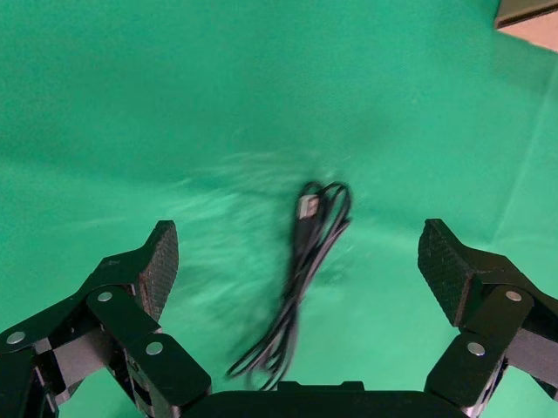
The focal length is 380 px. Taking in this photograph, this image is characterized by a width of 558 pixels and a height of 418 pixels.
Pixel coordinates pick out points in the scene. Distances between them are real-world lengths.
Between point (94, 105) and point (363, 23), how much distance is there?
0.503 feet

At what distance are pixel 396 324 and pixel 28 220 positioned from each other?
0.233 metres

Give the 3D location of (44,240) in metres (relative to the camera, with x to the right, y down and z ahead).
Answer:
(-0.120, 0.016, 0.191)

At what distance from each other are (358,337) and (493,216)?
0.128 m

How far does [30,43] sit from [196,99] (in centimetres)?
7.9

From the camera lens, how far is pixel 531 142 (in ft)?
0.879

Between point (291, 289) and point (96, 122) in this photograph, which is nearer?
point (96, 122)

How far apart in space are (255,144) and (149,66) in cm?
6.6

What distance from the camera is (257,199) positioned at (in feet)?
0.714

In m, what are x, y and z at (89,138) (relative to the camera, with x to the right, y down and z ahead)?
(-0.094, -0.035, 0.188)

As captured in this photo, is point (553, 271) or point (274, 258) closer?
point (274, 258)

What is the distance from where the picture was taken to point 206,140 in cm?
20.3

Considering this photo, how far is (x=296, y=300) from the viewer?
0.232m

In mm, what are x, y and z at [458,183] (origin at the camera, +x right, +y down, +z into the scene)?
(120, -17, 255)

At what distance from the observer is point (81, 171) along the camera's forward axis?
190mm

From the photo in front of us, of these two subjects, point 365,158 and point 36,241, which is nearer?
point 36,241

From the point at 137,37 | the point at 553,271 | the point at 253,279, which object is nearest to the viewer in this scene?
the point at 137,37

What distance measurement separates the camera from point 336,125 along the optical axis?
0.733 feet

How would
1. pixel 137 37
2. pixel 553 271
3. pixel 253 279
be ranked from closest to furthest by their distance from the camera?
pixel 137 37 → pixel 253 279 → pixel 553 271

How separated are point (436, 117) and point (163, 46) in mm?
168

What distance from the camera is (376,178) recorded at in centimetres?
23.8

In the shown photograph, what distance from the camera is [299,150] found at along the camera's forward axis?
0.719ft

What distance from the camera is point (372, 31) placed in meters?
0.221
